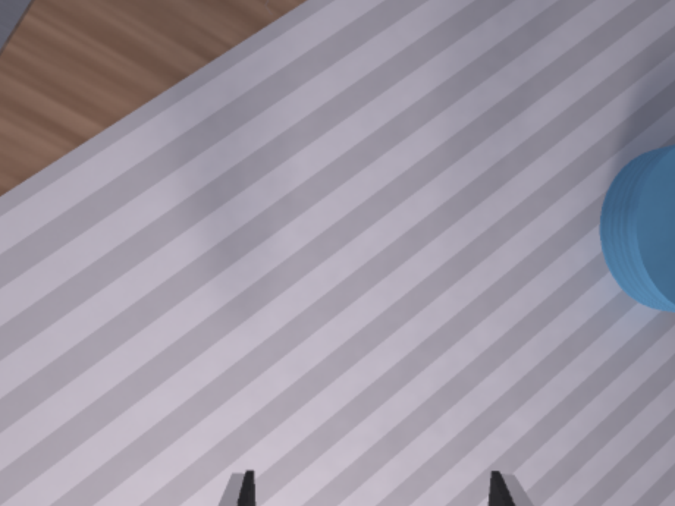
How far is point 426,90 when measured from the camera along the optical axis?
0.625ft

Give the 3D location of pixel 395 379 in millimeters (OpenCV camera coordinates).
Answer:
(21, 46, 188)

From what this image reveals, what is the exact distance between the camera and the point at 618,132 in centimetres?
20.7

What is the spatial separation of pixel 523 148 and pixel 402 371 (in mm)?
96

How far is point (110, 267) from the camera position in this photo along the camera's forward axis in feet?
0.553

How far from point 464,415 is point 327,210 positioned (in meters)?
0.091

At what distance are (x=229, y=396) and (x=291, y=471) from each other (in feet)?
0.112

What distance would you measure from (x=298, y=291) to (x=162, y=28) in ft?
0.323

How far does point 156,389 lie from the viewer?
0.562ft

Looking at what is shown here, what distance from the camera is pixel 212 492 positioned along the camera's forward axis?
0.574 feet

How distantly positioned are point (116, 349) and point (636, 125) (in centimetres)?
21.2

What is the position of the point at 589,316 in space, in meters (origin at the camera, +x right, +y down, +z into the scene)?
(0.099, 0.025, 0.204)

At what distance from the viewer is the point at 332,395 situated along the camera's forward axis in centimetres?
18.3

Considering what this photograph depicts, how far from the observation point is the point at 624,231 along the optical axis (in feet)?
0.631

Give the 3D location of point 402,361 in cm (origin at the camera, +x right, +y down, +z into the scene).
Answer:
(2.4, 3.9, 18.8)

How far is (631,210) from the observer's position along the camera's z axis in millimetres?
189

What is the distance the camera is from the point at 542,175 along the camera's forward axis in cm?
20.0

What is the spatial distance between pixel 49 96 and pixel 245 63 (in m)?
0.063
